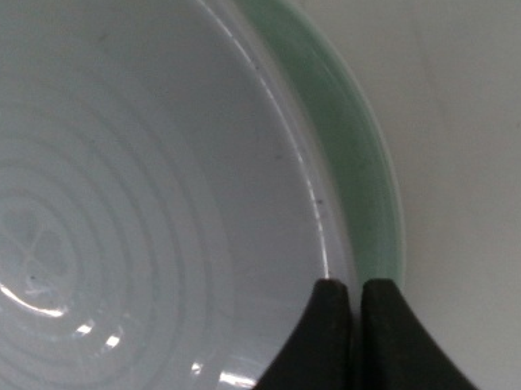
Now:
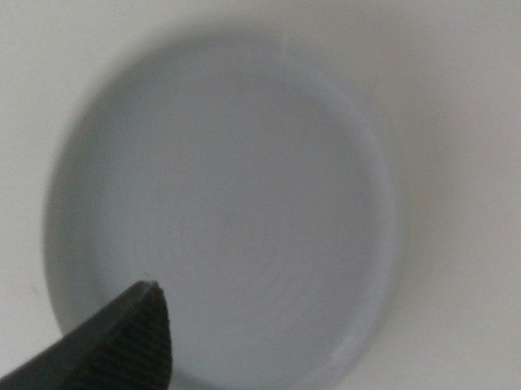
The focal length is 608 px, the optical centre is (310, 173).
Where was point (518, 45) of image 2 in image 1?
out of view
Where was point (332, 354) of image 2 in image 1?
hidden
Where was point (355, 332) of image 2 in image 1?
hidden
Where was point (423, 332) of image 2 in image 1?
[453, 320]
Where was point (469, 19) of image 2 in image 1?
out of view
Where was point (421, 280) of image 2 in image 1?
[438, 246]
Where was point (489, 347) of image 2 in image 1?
out of view
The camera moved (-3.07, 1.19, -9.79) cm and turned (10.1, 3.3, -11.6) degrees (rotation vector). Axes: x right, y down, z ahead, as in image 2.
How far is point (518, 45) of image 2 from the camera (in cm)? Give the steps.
Same point in image 1: out of view, so can't triangulate
Depth by eye ≈ 27.2 cm
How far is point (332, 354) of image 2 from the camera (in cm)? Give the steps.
Same point in image 1: hidden, so can't triangulate
Depth by eye ≈ 28.3 cm
